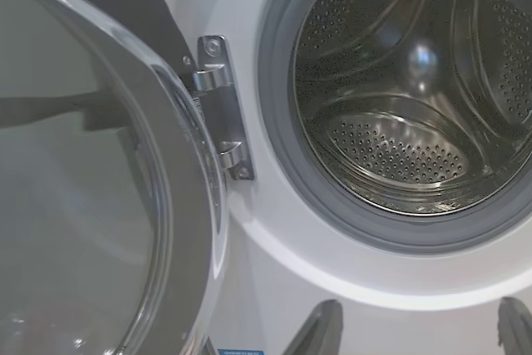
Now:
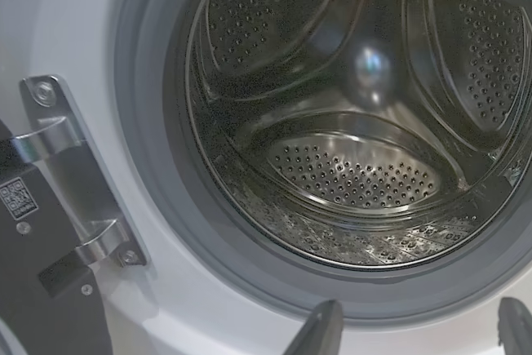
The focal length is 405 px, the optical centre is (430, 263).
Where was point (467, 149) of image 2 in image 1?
[494, 138]
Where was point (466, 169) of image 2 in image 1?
[491, 156]
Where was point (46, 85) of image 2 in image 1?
[216, 41]
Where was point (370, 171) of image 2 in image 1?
[409, 150]
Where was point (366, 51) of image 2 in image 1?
[419, 47]
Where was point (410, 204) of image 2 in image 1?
[441, 182]
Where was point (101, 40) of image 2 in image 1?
[259, 17]
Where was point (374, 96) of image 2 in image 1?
[421, 86]
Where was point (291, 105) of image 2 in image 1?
[353, 87]
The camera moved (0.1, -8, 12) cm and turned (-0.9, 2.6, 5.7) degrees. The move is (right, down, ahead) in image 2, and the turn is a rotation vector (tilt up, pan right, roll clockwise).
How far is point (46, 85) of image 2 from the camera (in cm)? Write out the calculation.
Same point in image 1: (216, 41)
Lens distortion: too large to triangulate
Estimated depth ≈ 23.8 cm
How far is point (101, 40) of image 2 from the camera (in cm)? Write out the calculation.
Same point in image 1: (259, 17)
Lens distortion: too large to triangulate
Estimated depth ≈ 22.8 cm
